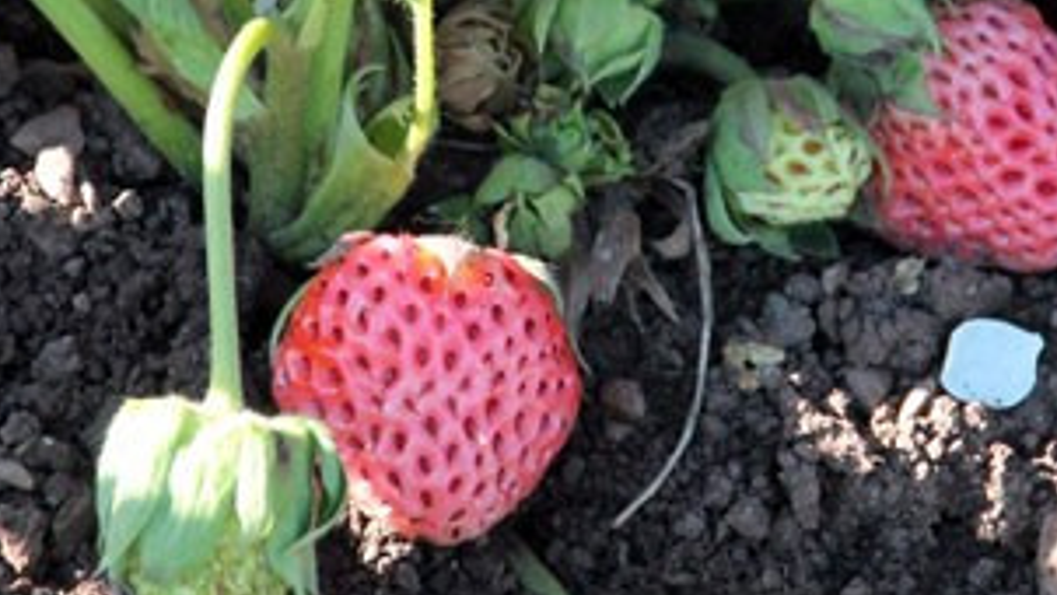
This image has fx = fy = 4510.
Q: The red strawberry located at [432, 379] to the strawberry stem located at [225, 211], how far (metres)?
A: 0.022 metres.
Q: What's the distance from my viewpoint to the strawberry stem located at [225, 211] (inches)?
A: 12.9 inches.
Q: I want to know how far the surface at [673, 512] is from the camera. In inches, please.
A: 14.0 inches.
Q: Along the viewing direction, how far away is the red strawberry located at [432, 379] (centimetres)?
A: 33.7 centimetres.
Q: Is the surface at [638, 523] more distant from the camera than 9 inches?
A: Yes.
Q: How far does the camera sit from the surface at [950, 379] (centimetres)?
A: 36.1 centimetres.
